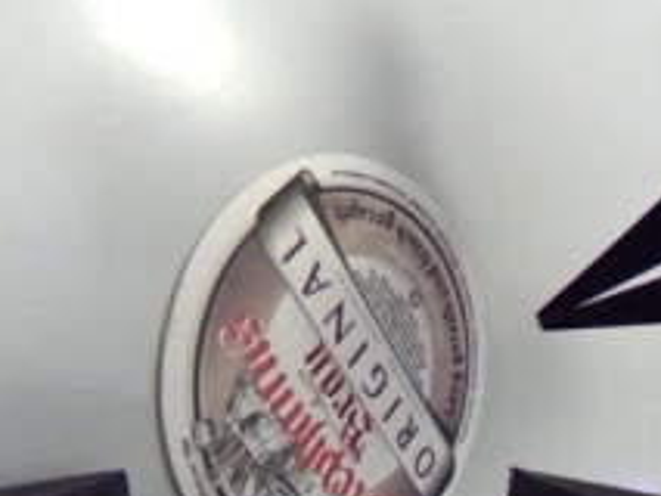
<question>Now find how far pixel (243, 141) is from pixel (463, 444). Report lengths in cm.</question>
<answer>approx. 11 cm</answer>
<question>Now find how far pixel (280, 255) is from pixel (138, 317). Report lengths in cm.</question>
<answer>approx. 4 cm</answer>
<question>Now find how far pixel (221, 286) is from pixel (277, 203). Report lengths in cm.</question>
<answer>approx. 2 cm</answer>
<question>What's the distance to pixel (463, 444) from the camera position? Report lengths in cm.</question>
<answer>approx. 19 cm</answer>
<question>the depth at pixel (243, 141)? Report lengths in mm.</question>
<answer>approx. 145 mm</answer>
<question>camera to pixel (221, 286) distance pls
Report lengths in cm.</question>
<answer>approx. 14 cm</answer>
